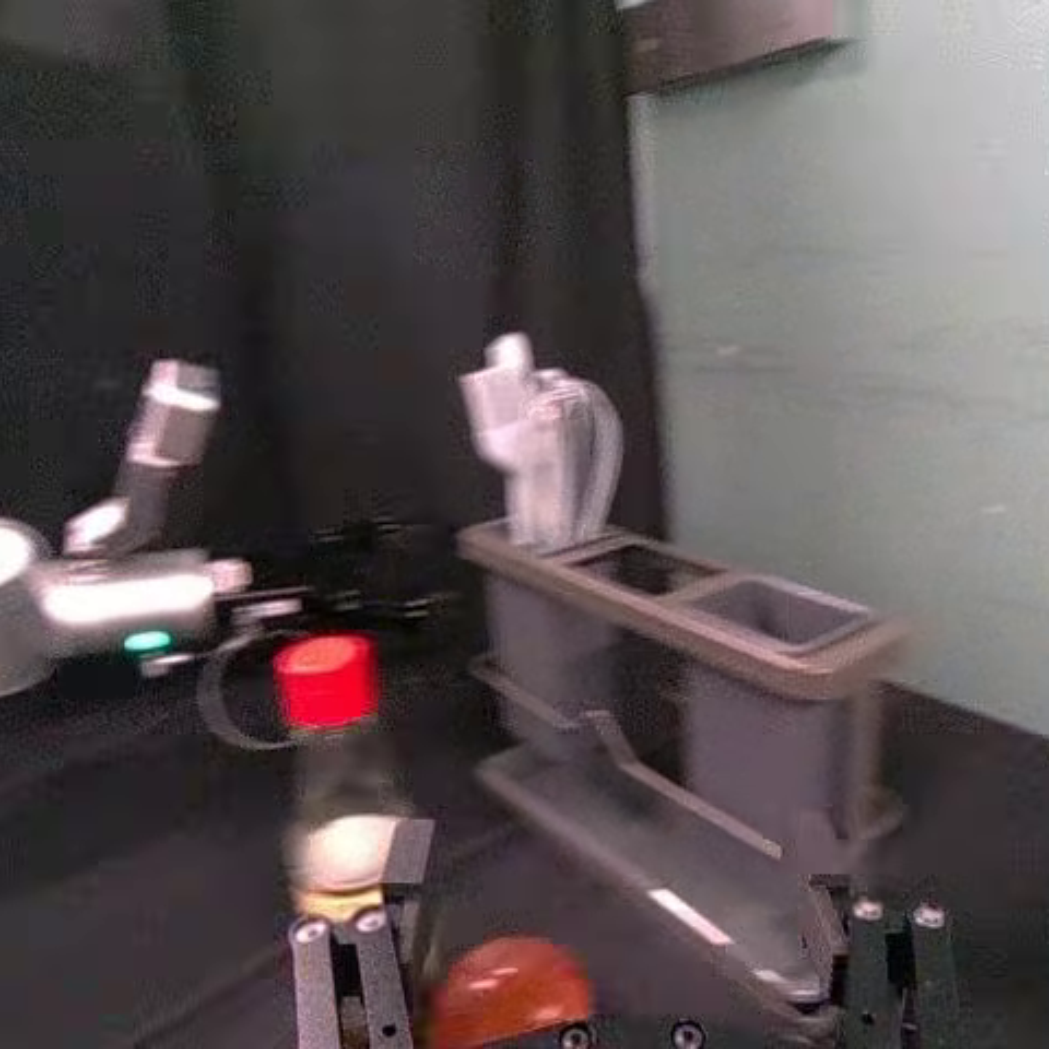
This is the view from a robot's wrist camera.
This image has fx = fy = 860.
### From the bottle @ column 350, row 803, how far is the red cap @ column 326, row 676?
5.6 centimetres

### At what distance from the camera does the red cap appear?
30.2 centimetres

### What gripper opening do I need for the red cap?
3.4 centimetres

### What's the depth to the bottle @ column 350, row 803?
32.4 centimetres

